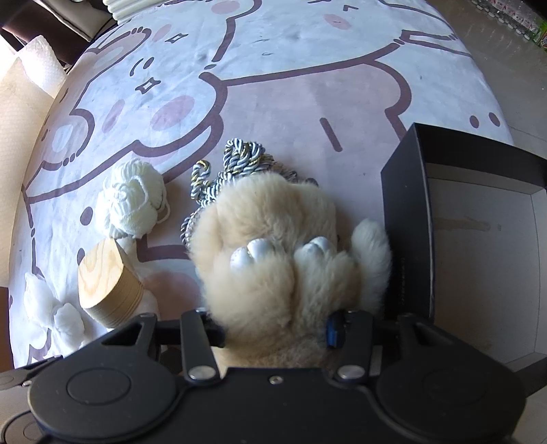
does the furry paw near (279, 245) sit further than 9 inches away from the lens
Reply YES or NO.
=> NO
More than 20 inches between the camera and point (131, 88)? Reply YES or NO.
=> NO
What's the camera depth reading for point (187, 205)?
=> 7.8 inches
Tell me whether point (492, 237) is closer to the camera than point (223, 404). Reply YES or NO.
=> NO
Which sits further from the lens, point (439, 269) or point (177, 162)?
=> Point (177, 162)
